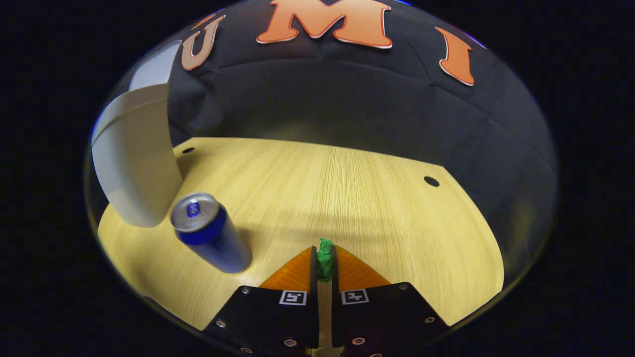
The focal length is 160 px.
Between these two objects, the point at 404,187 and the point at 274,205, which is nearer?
the point at 274,205

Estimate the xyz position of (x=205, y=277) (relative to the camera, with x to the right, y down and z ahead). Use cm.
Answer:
(-15.2, 14.6, 13.5)

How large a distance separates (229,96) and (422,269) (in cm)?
70.1

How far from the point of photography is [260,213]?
0.25 metres

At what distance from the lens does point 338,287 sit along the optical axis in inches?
3.05

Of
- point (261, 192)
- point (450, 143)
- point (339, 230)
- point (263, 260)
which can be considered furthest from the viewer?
point (450, 143)

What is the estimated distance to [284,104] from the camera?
0.41m

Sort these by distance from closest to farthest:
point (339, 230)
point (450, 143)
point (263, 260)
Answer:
point (263, 260) → point (339, 230) → point (450, 143)

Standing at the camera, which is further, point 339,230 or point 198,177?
point 198,177

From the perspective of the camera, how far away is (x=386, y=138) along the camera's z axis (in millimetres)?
450

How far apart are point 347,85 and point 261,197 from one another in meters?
0.38

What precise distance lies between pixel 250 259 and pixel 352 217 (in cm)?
18.2

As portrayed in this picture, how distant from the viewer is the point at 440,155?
44.7cm

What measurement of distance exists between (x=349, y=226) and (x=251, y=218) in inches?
6.36

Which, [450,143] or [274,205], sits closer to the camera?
[274,205]

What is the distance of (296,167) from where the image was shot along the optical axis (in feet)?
1.26

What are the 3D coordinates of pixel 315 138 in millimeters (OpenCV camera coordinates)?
(-6, -164, 492)

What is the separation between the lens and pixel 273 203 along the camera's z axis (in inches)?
10.92

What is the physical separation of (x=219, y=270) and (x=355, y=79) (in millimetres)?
530

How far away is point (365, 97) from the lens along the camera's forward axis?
365 millimetres

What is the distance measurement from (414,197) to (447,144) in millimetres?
312

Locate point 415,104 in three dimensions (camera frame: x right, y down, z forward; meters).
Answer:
(0.288, -0.259, 0.344)

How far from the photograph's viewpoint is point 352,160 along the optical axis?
17.37 inches
